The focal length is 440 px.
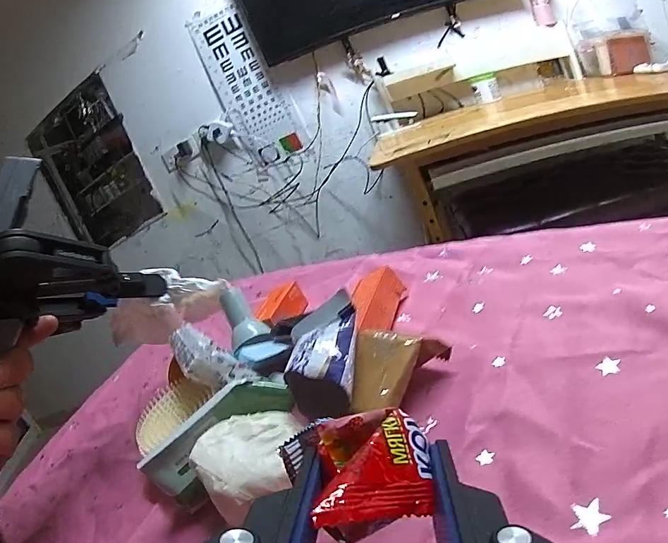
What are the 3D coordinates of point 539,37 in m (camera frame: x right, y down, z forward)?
(0.699, -0.892, 1.282)

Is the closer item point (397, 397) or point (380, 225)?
point (397, 397)

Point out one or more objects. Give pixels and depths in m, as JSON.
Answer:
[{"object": "pink tablecloth", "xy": [620, 436], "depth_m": 0.127}, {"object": "bag", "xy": [147, 318], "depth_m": 0.295}, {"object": "red snack wrapper", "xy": [374, 477], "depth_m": 0.096}, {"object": "wooden desk", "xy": [556, 109], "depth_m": 0.852}]

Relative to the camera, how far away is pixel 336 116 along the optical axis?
1.544 metres

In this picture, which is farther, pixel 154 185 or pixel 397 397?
pixel 154 185

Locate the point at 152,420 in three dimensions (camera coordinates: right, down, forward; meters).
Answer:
(-0.117, 0.088, 0.244)

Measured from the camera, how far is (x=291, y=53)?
142.3cm

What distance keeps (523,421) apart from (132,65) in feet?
6.316

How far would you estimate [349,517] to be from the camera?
0.087 metres

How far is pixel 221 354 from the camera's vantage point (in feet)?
0.757

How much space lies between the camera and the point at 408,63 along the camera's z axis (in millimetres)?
1429

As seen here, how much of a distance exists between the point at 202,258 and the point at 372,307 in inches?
67.82

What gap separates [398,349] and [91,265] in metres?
0.187

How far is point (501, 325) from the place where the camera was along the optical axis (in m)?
0.224

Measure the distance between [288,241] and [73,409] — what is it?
1987 millimetres

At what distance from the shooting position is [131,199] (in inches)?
70.69

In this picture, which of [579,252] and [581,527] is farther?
[579,252]

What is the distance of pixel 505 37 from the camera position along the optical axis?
1325 mm
